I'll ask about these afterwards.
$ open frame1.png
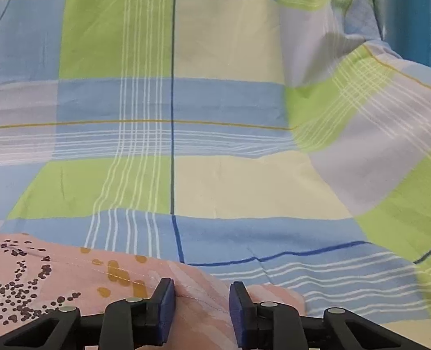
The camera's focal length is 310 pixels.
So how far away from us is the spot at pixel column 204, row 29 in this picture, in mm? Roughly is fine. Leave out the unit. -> 443
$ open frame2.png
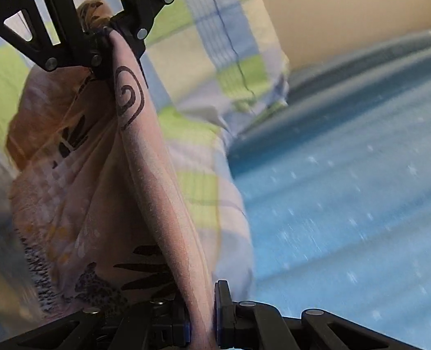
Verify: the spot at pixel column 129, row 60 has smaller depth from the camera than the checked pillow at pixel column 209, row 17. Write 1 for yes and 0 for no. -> 1
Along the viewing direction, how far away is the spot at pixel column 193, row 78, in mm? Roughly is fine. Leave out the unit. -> 810
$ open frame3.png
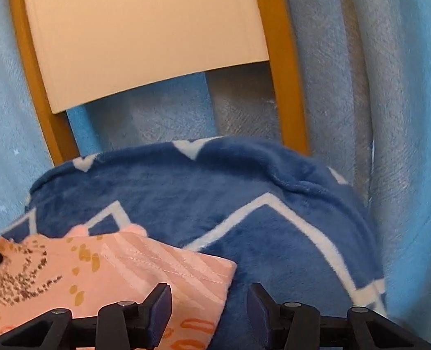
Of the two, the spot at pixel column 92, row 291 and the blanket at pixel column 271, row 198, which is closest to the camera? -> spot at pixel column 92, row 291
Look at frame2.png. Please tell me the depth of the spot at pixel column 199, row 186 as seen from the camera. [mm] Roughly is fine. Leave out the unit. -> 621
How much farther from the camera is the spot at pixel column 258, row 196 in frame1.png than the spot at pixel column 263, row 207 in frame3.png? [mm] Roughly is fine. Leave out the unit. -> 55
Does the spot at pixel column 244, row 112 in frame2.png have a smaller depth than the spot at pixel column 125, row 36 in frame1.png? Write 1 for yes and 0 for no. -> 0
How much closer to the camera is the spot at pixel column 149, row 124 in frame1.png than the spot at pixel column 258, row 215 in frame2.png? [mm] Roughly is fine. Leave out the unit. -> 351
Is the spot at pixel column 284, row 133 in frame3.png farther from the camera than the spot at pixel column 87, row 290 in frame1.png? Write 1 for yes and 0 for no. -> 1
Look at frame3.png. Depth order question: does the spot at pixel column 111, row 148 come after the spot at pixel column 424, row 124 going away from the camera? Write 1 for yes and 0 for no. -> 1
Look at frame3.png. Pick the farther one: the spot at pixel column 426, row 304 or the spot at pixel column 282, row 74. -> spot at pixel column 426, row 304
